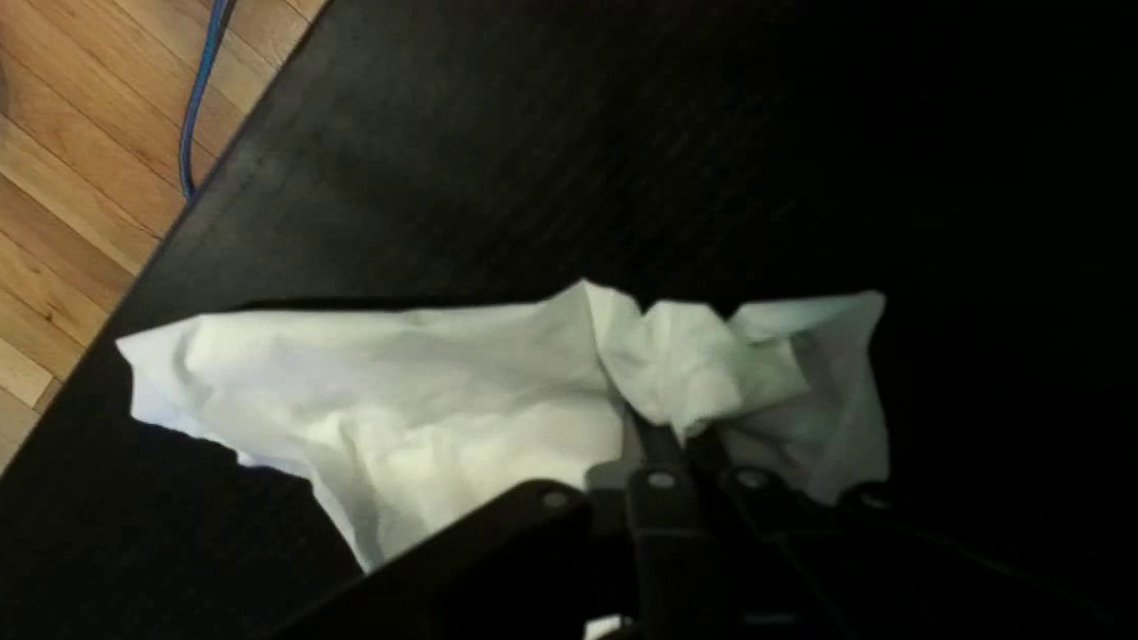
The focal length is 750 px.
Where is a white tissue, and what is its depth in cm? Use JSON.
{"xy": [417, 407], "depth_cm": 17.4}
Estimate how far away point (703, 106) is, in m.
0.153
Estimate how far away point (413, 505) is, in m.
0.178
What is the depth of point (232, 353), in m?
0.169
